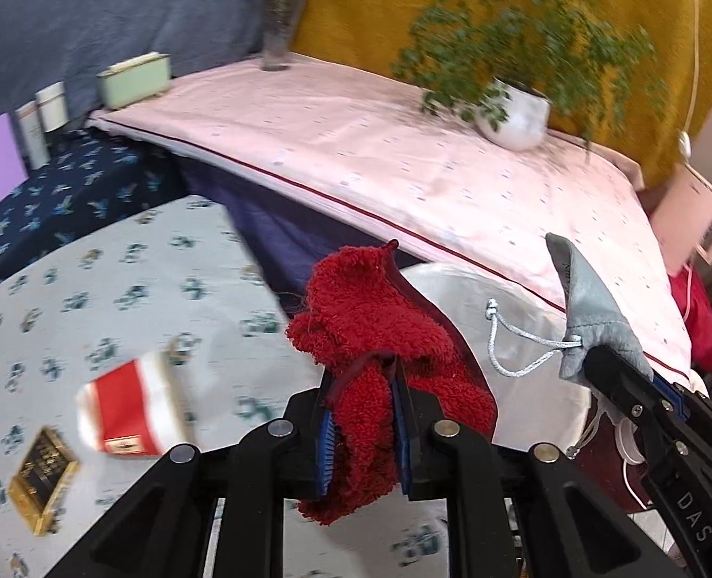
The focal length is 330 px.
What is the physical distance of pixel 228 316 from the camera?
29.4 cm

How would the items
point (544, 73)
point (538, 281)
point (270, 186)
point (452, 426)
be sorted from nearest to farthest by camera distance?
1. point (452, 426)
2. point (538, 281)
3. point (270, 186)
4. point (544, 73)

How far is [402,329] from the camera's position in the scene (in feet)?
0.400

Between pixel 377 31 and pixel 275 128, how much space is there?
2.007 ft

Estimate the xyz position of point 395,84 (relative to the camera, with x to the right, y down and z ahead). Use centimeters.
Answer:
(11.6, -61.7, 84.3)

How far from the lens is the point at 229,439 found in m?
0.217

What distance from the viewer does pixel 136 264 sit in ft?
1.043

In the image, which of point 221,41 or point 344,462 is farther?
point 221,41

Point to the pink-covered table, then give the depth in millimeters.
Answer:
(416, 159), 487 millimeters

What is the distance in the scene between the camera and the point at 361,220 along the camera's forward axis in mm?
388

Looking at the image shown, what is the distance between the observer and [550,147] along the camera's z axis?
0.679 metres

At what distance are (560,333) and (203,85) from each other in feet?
3.185

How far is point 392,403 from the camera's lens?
9.7 centimetres

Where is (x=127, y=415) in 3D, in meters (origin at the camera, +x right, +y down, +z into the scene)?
(-0.166, 0.093, 0.182)

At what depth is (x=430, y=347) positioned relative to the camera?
123 mm

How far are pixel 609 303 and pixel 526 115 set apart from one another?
1.882ft

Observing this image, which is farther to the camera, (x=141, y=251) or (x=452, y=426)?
(x=141, y=251)

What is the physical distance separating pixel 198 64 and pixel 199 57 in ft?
0.084

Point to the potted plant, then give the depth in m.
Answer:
(514, 117), 0.527 m
